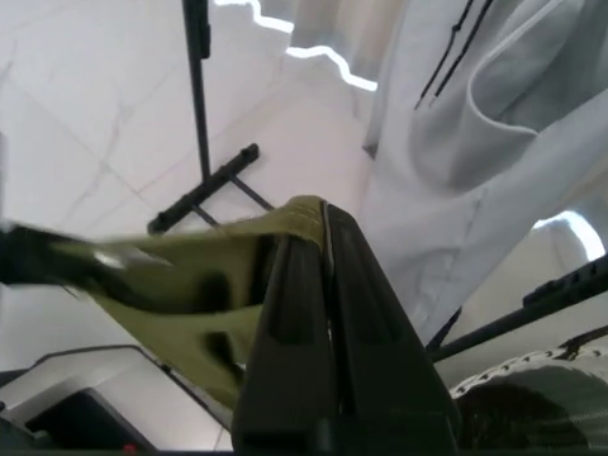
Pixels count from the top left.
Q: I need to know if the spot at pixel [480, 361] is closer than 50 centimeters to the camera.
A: No
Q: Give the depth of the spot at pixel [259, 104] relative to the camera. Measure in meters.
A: It's about 1.344 meters away.
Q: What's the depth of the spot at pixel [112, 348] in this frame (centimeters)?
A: Its depth is about 68.8 centimeters.
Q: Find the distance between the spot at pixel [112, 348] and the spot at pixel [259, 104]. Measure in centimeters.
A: Straight line: 91.9 centimeters.
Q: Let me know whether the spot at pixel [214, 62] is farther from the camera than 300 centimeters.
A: No
